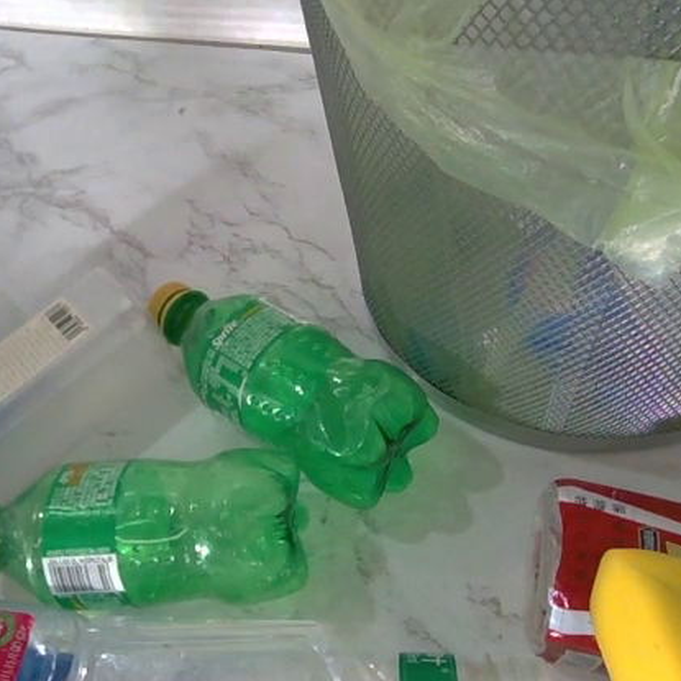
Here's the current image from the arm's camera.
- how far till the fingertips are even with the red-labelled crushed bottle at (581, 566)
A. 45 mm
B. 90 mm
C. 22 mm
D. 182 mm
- B. 90 mm
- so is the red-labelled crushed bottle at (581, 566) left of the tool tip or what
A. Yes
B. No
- B. No
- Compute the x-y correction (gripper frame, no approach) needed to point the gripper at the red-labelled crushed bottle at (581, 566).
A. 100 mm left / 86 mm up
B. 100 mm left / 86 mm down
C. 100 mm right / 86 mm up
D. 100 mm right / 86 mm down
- D. 100 mm right / 86 mm down
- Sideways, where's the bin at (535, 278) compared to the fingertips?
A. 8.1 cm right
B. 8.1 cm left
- A. 8.1 cm right
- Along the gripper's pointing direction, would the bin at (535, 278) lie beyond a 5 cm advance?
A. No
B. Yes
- B. Yes
